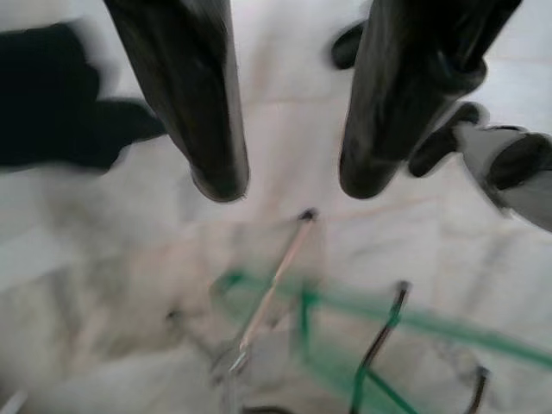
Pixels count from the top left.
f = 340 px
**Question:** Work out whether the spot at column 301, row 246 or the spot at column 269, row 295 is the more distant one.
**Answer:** The spot at column 301, row 246

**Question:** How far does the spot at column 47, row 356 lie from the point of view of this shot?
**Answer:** Approx. 37.1 in

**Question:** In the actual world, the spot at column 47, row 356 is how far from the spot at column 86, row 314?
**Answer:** Approx. 7.4 in

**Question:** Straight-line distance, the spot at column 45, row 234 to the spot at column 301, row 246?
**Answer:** Approx. 25.1 in

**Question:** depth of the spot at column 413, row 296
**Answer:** Approx. 35.2 in

